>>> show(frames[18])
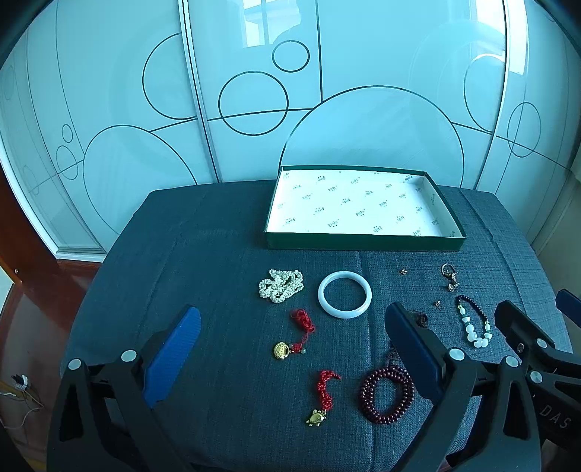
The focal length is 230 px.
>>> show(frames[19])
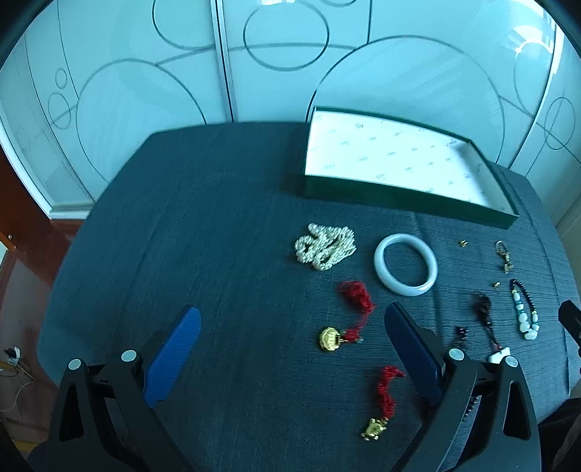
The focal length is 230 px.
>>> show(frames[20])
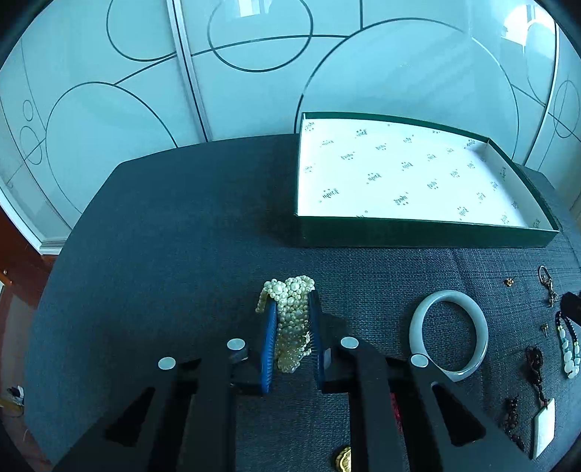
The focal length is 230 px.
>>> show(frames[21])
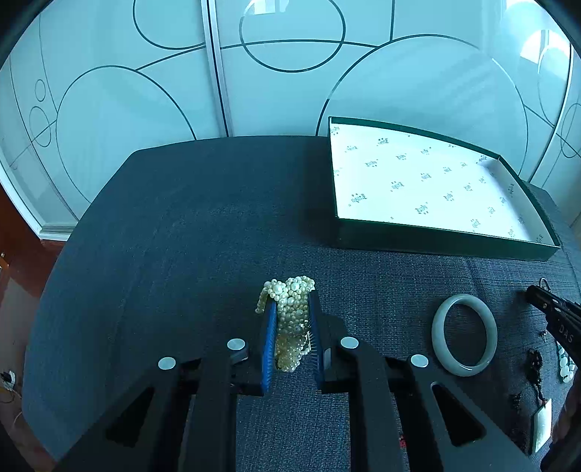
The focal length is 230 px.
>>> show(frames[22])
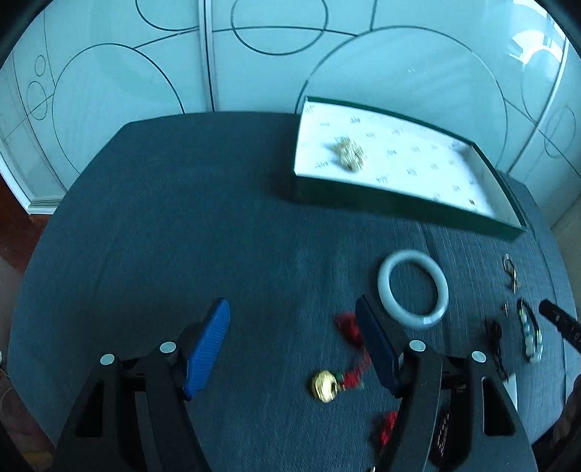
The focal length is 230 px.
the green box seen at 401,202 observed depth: 7.7 in
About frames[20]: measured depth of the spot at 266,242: 7.5 in
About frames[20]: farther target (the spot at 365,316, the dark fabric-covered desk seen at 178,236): the dark fabric-covered desk seen at 178,236
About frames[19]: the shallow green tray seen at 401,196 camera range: 9.3 in
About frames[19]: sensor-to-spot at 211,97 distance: 15.5 in
